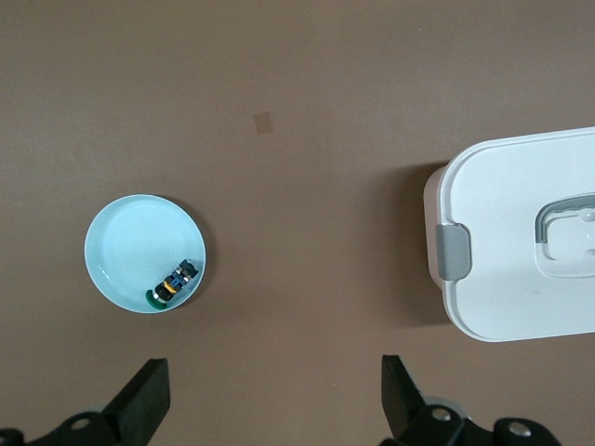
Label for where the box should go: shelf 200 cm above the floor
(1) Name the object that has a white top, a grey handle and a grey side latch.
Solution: A storage box
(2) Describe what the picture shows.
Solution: A brown surface seen from above holds a light blue plate with a small colourful toy-like object on it and a white-lidded storage box, with two black gripper fingers at the bottom edge.
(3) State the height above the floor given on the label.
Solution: 200 cm
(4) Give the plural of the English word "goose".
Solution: Geese
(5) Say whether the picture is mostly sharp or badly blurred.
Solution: Mostly sharp
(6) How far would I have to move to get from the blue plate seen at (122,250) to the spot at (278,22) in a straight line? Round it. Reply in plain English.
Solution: Looks like 42 centimetres.
